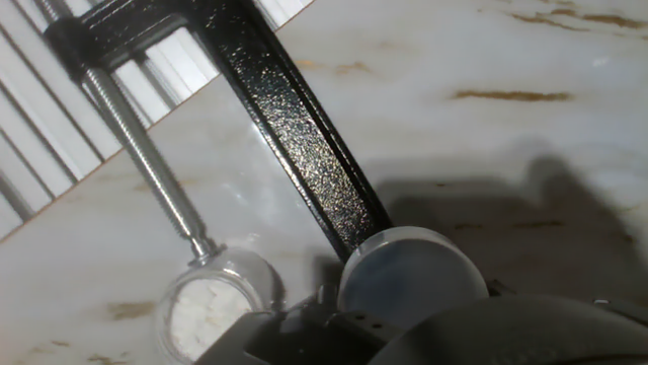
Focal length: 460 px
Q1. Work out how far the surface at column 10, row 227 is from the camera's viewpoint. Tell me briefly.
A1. 34.0 centimeters from the camera.

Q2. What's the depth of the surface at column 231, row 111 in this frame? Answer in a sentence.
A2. The surface at column 231, row 111 sits about 33.6 centimeters away.

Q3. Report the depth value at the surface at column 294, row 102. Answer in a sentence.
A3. I'd estimate 32.4 centimeters.

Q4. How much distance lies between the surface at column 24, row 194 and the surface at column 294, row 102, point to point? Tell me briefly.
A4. approx 21.1 centimeters

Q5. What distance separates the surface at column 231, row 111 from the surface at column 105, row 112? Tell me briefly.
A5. Around 8.5 centimeters.

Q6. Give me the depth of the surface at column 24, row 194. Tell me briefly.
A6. 33.9 centimeters.

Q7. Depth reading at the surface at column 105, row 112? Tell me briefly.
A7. Depth: 32.0 centimeters.

